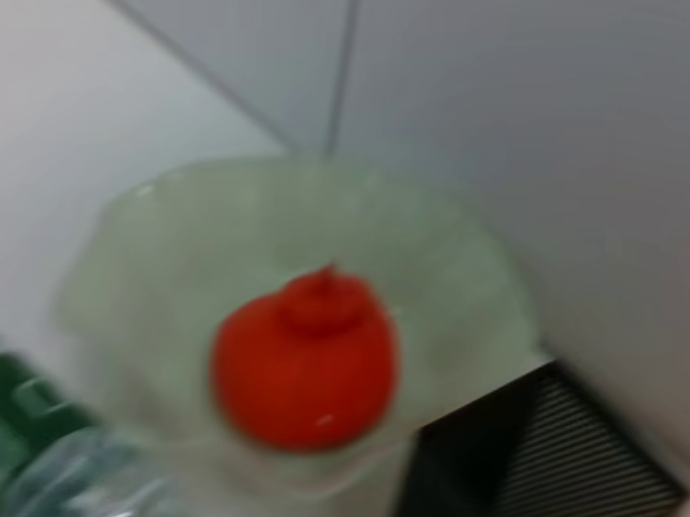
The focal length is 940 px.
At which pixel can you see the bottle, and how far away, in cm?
(50, 491), 35.1 cm

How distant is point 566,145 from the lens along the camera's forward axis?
0.460 meters

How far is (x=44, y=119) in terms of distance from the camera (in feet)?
2.050

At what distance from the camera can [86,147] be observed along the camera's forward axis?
609 mm

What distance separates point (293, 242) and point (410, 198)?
69 millimetres

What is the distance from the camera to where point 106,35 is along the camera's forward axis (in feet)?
2.336

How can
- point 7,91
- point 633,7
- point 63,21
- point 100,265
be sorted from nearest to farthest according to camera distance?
point 633,7 → point 100,265 → point 7,91 → point 63,21

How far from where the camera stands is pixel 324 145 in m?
0.608

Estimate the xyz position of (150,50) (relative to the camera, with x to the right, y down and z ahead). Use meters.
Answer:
(-0.139, -0.149, 0.705)

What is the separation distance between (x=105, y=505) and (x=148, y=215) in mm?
175

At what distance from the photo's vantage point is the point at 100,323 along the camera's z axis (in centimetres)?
42.4

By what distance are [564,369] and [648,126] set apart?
0.437 ft

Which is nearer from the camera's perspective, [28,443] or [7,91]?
[28,443]

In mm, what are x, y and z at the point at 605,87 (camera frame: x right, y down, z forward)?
(119, -78, 431)

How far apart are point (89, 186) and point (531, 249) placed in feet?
0.873

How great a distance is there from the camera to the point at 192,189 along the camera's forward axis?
0.497m

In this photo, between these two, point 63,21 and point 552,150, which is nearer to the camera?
point 552,150

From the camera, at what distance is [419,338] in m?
0.498
